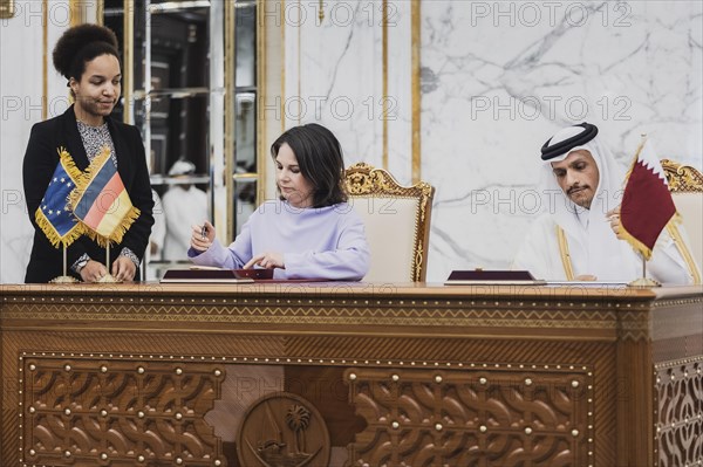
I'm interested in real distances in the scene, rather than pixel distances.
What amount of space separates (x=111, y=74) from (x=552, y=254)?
183 centimetres

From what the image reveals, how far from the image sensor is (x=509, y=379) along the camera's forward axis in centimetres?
557

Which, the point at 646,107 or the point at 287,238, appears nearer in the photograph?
the point at 287,238

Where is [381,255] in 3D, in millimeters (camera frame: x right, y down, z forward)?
(116, 87, 8440)

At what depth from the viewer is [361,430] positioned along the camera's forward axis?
578 centimetres

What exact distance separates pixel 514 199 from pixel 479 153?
0.31m

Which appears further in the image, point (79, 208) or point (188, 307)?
point (79, 208)

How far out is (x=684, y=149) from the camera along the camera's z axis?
10.2 metres

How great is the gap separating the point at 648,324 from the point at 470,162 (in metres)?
5.55

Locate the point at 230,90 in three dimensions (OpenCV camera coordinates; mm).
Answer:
(-658, -776, 11759)

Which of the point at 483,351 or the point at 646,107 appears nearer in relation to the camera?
the point at 483,351

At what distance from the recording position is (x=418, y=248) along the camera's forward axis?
8356mm

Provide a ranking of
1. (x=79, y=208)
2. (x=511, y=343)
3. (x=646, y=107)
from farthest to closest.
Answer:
(x=646, y=107), (x=79, y=208), (x=511, y=343)

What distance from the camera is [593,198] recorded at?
7893mm

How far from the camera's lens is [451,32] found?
10855mm

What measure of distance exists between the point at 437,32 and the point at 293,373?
519 cm

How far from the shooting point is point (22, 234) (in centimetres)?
1185

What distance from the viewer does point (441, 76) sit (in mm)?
10886

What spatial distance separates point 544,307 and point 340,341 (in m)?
0.62

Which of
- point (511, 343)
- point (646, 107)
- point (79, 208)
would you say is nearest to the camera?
point (511, 343)

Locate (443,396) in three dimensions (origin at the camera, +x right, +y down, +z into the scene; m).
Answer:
(0.24, 0.43, 5.67)

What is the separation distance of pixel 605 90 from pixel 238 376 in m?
4.84

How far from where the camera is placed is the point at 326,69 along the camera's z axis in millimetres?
11167
